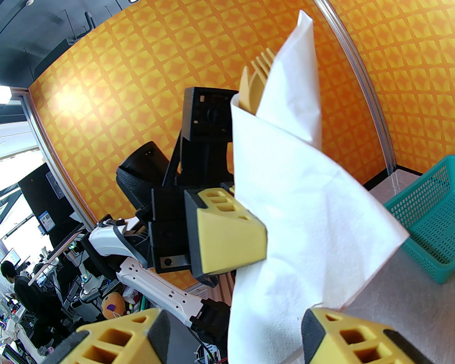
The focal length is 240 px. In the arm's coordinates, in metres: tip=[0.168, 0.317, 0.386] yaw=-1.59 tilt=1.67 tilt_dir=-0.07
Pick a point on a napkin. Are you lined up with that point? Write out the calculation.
Napkin: at (331, 235)
Where the gripper would land if lowered straight down: (265, 348)
Gap right in the picture ≈ 0.047 m
Gap up in the picture ≈ 0.004 m
Picture right, in the arm's axes = (cos(yaw), sin(yaw)) = (cos(-1.59), sin(-1.59)) = (-0.019, -1.000)
Picture up, in the arm's axes = (-sin(yaw), cos(yaw)) = (1.000, -0.019)
Move = gap right · picture right + gap up · picture up = 0.047 · (-0.019, -1.000) + 0.004 · (1.000, -0.019) = (0.003, -0.047) m
Goal = tip + move = (0.168, 0.317) + (0.003, -0.047) = (0.171, 0.270) m
Distance to move = √(0.003² + (-0.047)²) = 0.047 m
Lined up (within 0.02 m)? 0.047 ≥ 0.02, so no
